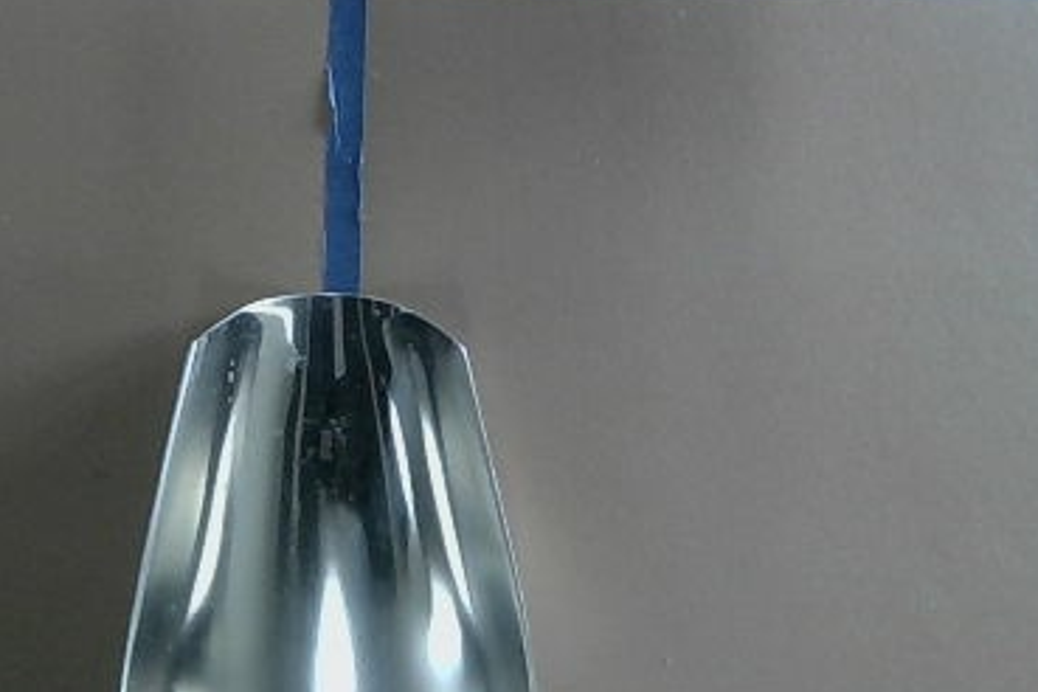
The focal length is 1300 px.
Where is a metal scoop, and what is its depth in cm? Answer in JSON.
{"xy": [324, 676], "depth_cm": 31.7}
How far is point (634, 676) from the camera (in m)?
0.346
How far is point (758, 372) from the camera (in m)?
0.347
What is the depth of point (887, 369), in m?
0.348
